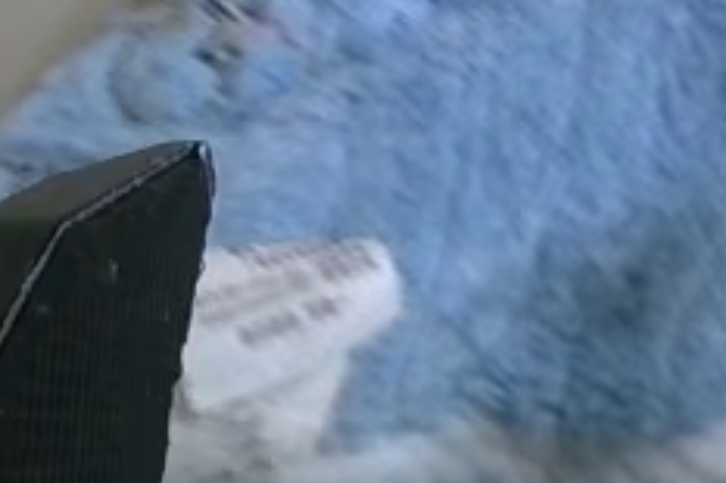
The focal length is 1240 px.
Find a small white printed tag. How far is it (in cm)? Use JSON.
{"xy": [281, 306], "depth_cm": 13.1}
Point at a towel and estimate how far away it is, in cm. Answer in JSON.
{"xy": [571, 38], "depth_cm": 15.7}
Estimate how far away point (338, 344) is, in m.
0.13
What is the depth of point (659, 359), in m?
0.14
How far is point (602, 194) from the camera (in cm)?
14.9
